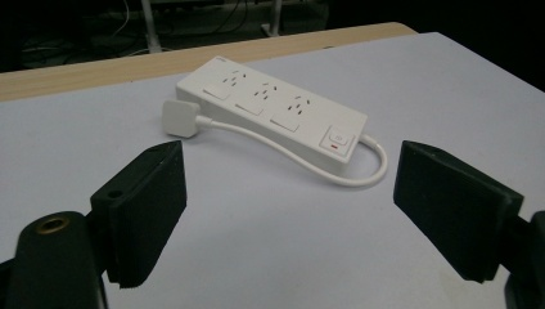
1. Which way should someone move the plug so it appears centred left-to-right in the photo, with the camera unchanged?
right
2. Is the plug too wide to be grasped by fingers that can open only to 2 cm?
yes
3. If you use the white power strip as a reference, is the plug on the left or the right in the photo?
left
